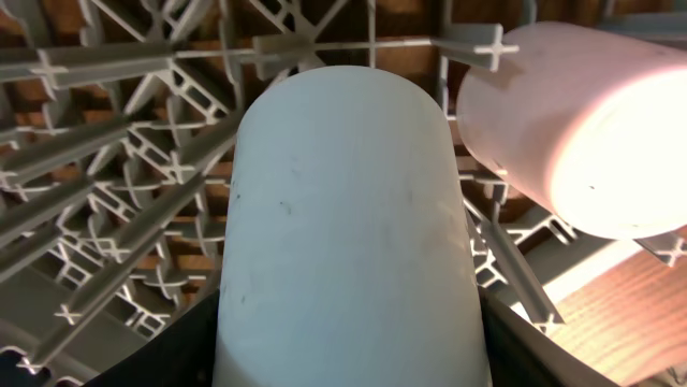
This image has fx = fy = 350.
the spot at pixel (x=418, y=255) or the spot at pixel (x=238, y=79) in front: The spot at pixel (x=418, y=255).
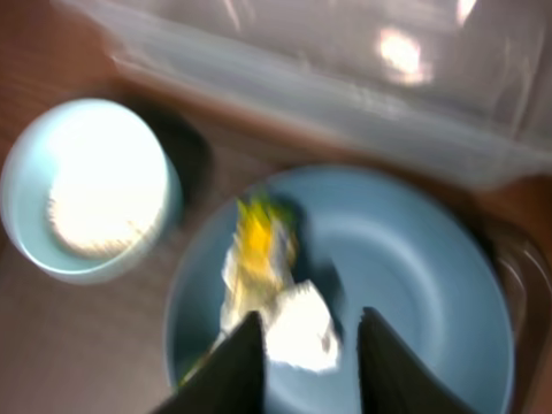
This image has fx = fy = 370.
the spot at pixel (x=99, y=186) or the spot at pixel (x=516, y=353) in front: The spot at pixel (x=516, y=353).
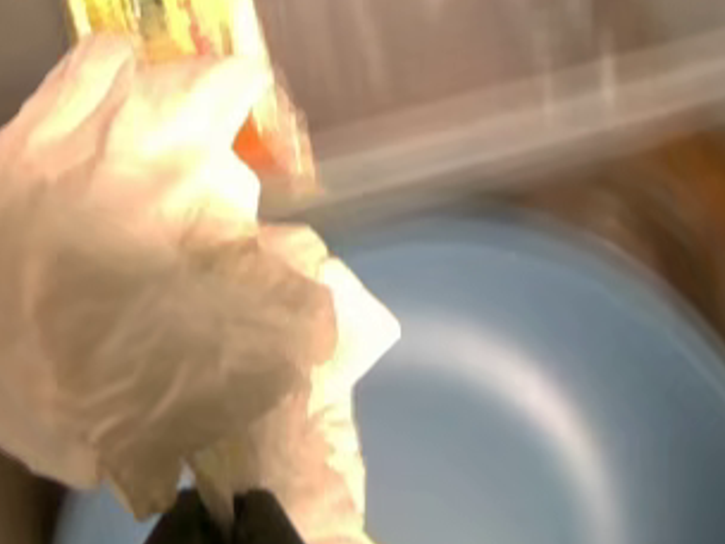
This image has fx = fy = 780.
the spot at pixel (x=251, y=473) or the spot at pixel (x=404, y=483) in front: The spot at pixel (x=251, y=473).
